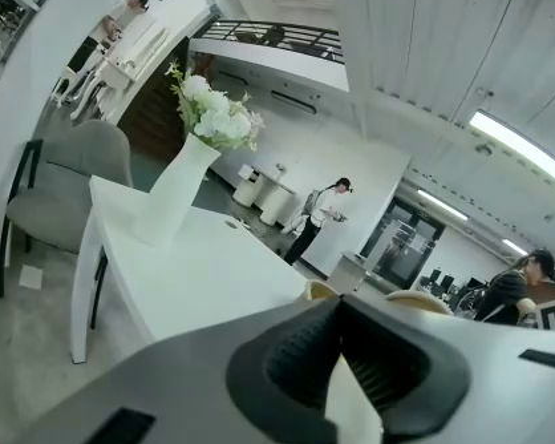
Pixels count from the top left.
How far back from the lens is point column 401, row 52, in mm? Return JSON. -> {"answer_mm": 1341}
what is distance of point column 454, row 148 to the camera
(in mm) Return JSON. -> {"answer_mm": 1982}
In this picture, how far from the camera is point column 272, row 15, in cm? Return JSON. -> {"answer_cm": 391.0}
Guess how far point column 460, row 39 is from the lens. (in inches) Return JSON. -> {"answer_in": 30.4}
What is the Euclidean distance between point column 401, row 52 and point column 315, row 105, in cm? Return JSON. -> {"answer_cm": 246.8}
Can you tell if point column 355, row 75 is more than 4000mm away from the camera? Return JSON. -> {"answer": false}
